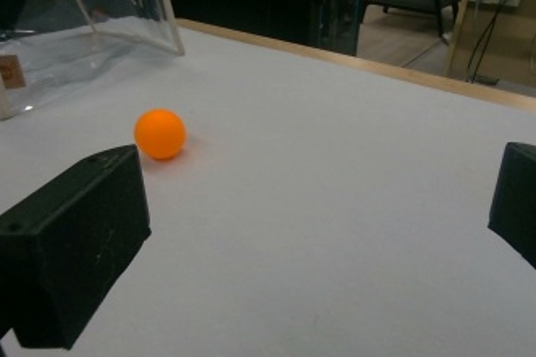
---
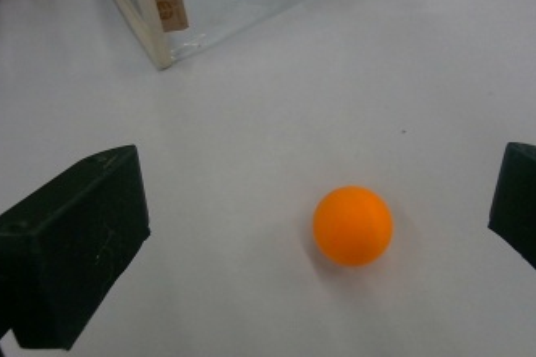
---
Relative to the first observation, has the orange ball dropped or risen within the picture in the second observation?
Dropped.
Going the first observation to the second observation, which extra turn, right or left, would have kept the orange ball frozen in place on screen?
Right.
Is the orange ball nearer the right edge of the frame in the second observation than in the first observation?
Yes.
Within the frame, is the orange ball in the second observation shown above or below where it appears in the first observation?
Below.
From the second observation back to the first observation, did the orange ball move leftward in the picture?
Yes.
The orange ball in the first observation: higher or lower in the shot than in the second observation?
Higher.
